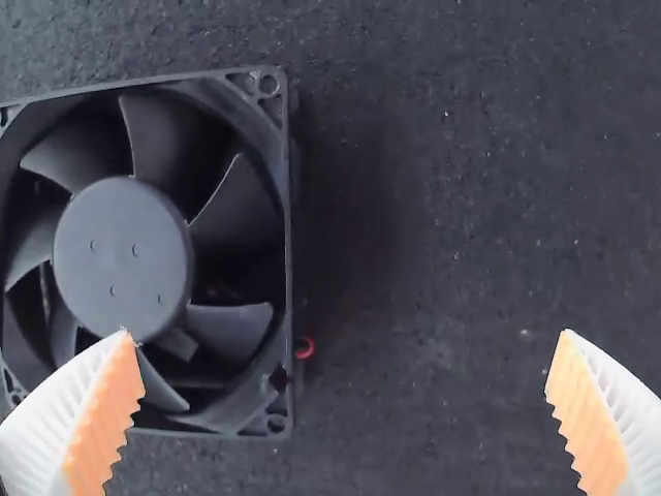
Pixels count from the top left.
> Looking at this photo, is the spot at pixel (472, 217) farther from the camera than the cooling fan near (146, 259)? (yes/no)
Yes.
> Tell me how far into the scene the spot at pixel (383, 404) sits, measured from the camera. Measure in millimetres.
175 millimetres.
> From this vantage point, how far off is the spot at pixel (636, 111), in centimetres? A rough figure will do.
16 centimetres.
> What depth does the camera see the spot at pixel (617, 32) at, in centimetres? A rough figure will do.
15 centimetres.
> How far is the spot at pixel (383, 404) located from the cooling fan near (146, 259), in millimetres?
87 millimetres.
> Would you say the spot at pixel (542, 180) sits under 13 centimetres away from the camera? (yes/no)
No.
